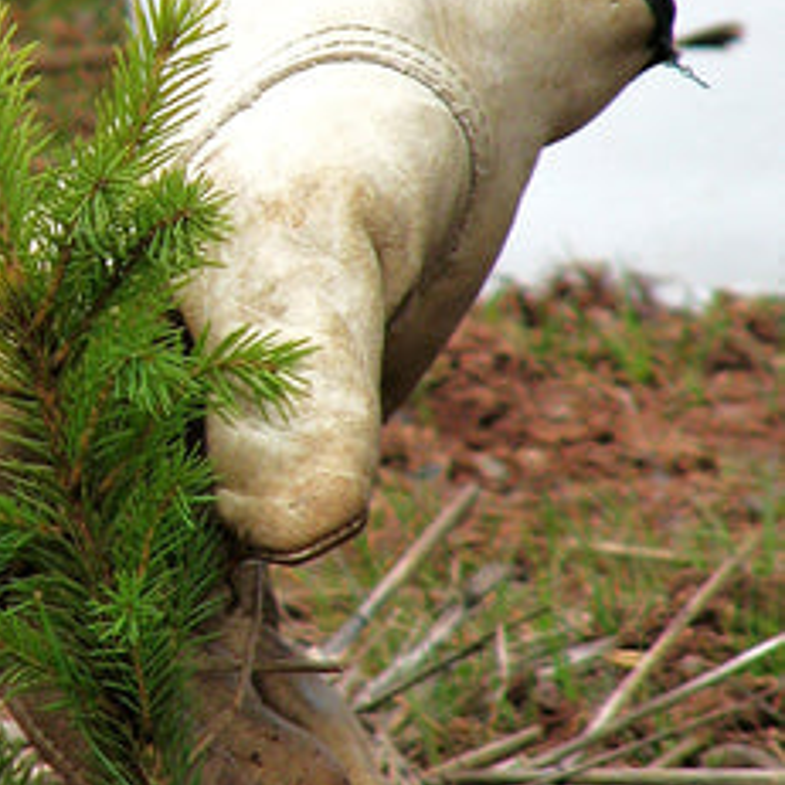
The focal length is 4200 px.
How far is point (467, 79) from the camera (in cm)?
89.3
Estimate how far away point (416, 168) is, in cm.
87.2
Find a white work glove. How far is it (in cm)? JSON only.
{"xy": [334, 253], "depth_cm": 85.7}
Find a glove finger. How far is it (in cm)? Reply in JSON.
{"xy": [321, 287], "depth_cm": 85.5}
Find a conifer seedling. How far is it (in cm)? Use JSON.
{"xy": [69, 446], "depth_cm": 84.6}
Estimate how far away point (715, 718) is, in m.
1.15
